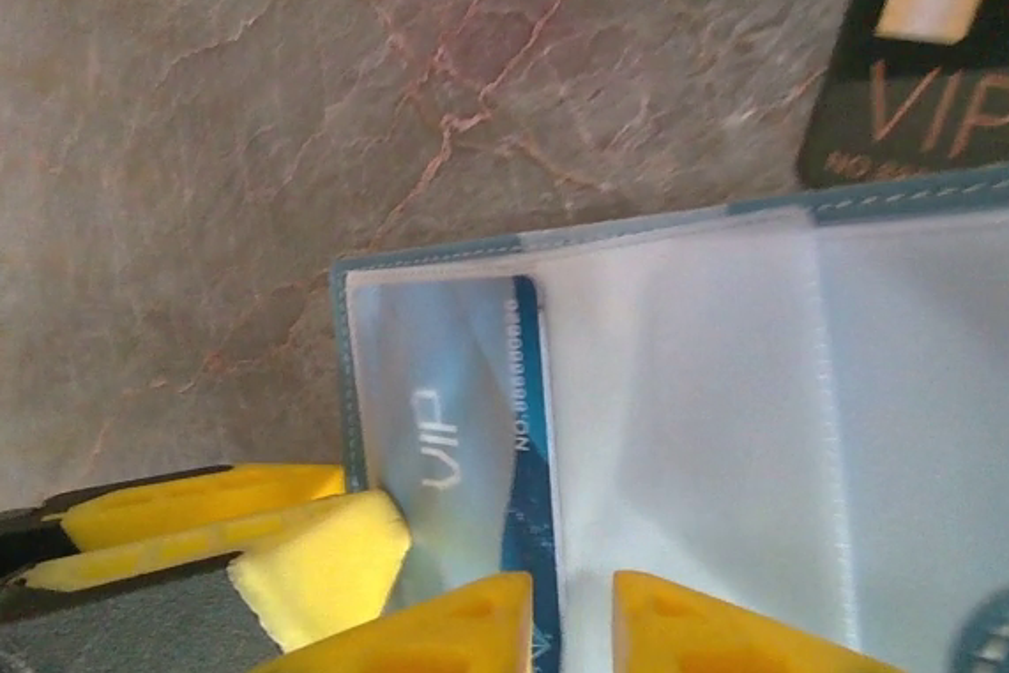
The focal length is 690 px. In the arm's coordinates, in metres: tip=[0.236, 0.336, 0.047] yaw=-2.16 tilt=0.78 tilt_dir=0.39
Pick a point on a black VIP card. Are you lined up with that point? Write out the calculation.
Black VIP card: pixel (963, 69)
Spot straight below the gripper: (665, 559)
Gap right in the picture ≈ 0.041 m
Gap up in the picture ≈ 0.070 m
Picture right, in the arm's axes = (cos(yaw), sin(yaw)) = (cos(-2.16), sin(-2.16)) = (-0.556, -0.831)
Picture up, in the arm's axes = (-sin(yaw), cos(yaw)) = (0.831, -0.556)
Move = gap right * picture right + gap up * picture up = 0.041 * (-0.556, -0.831) + 0.070 * (0.831, -0.556) = (0.035, -0.073) m
Target = tip + move = (0.236, 0.336) + (0.035, -0.073) = (0.271, 0.263) m
Distance to move = sqrt(0.035^2 + (-0.073)^2) = 0.081 m
Lined up (within 0.02 m)? 0.081 >= 0.02, so no
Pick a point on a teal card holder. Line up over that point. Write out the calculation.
Teal card holder: pixel (990, 184)
Spot straight below the gripper: (665, 559)
Gap right in the picture ≈ 0.044 m
Gap up in the picture ≈ 0.055 m
Picture right, in the arm's axes = (cos(yaw), sin(yaw)) = (cos(-2.16), sin(-2.16)) = (-0.556, -0.831)
Picture up, in the arm's axes = (-sin(yaw), cos(yaw)) = (0.831, -0.556)
Move = gap right * picture right + gap up * picture up = 0.044 * (-0.556, -0.831) + 0.055 * (0.831, -0.556) = (0.021, -0.067) m
Target = tip + move = (0.236, 0.336) + (0.021, -0.067) = (0.257, 0.269) m
Distance to move = sqrt(0.021^2 + (-0.067)^2) = 0.070 m
Already lined up (within 0.02 m)? 0.070 >= 0.02, so no
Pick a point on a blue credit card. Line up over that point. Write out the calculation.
Blue credit card: pixel (531, 458)
Spot straight below the gripper: (665, 559)
Gap right in the picture ≈ -0.025 m
Gap up in the picture ≈ 0.014 m
Picture right, in the arm's axes = (cos(yaw), sin(yaw)) = (cos(-2.16), sin(-2.16)) = (-0.556, -0.831)
Picture up, in the arm's axes = (-sin(yaw), cos(yaw)) = (0.831, -0.556)
Move = gap right * picture right + gap up * picture up = -0.025 * (-0.556, -0.831) + 0.014 * (0.831, -0.556) = (0.026, 0.013) m
Target = tip + move = (0.236, 0.336) + (0.026, 0.013) = (0.262, 0.349) m
Distance to move = sqrt(0.026^2 + 0.013^2) = 0.029 m
Already lined up (within 0.02 m)? 0.029 >= 0.02, so no
